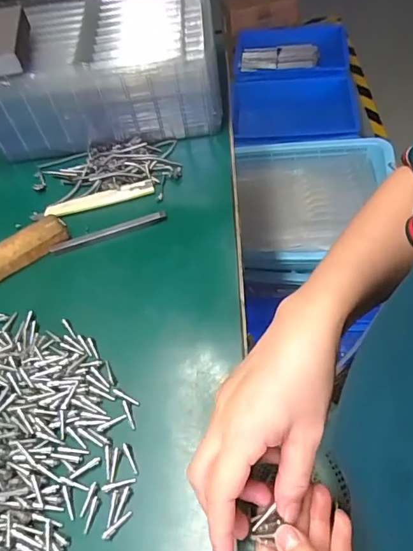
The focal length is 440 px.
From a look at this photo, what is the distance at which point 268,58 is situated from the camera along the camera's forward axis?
5.582ft

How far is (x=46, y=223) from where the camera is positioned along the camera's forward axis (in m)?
0.467

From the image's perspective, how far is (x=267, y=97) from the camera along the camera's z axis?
156.6 centimetres

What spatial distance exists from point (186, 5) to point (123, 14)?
0.088m

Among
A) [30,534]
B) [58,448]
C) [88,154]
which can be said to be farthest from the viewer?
[88,154]

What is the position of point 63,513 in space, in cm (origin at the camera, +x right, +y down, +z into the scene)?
(-10.3, 17.2, 31.3)

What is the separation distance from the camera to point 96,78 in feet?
1.544

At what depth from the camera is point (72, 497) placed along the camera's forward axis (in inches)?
12.52

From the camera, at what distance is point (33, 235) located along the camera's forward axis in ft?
1.497

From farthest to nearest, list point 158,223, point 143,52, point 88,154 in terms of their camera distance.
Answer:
point 143,52, point 88,154, point 158,223

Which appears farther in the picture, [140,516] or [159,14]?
[159,14]

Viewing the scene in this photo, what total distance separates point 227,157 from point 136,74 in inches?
5.50

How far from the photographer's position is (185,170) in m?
0.515

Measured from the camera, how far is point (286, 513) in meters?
0.265

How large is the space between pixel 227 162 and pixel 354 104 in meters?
1.288

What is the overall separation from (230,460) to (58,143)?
0.430 m

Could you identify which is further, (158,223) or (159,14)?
(159,14)

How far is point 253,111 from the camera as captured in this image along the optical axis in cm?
162.4

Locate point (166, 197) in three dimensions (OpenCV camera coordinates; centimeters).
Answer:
(-4.4, -8.5, 49.3)

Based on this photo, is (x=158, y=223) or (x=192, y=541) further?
(x=158, y=223)

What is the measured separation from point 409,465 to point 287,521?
4.24 inches

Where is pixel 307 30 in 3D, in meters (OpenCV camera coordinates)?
(0.376, -0.907, 1.700)

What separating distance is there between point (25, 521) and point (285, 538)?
18.5 centimetres
